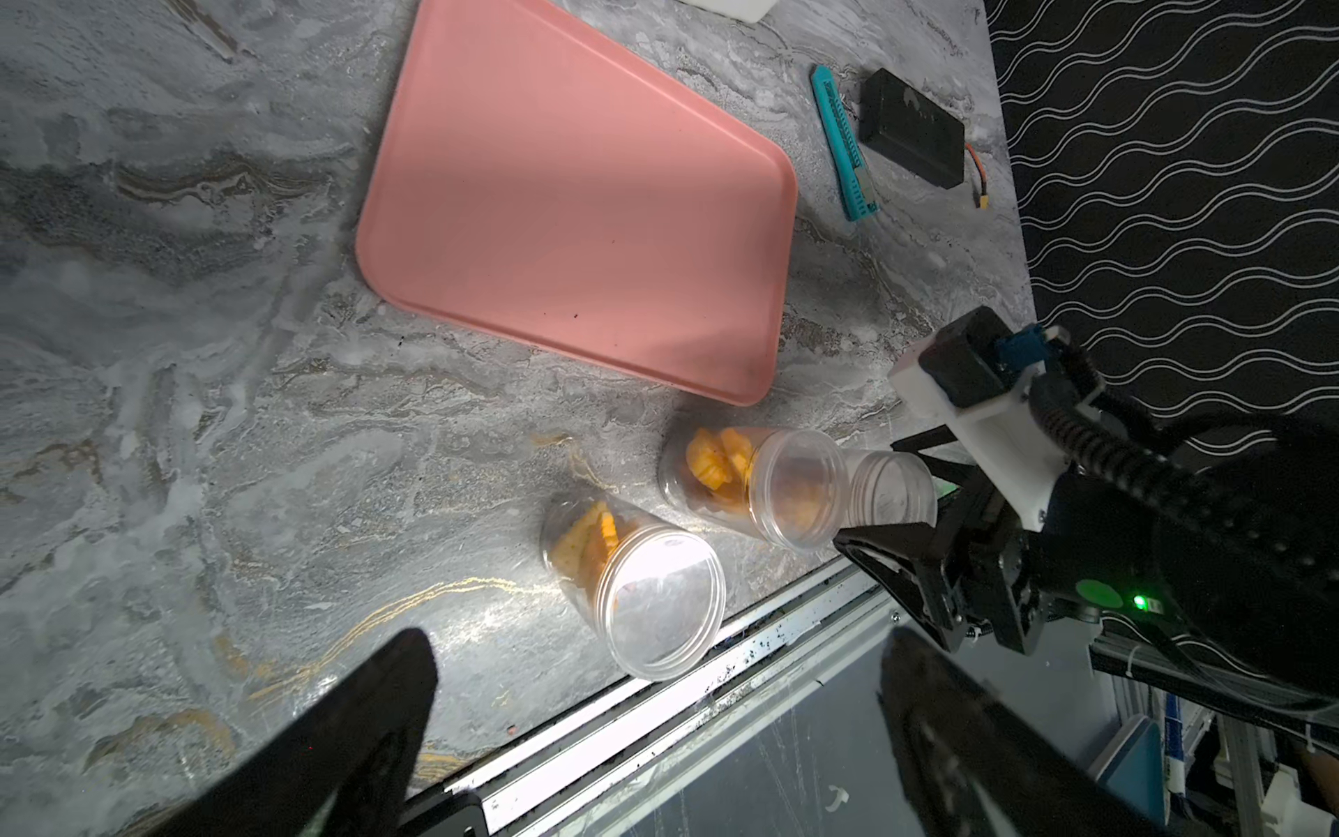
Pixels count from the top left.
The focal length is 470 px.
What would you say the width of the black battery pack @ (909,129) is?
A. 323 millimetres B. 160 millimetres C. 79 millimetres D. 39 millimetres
C
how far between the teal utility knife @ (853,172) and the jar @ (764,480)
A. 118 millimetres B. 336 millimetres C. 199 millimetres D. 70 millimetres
B
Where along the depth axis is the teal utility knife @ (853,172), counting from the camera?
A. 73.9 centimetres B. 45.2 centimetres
B
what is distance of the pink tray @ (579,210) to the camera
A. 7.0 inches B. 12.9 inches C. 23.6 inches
B
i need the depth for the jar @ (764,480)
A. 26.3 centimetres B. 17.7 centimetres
A
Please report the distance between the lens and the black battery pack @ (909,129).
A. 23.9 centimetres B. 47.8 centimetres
B
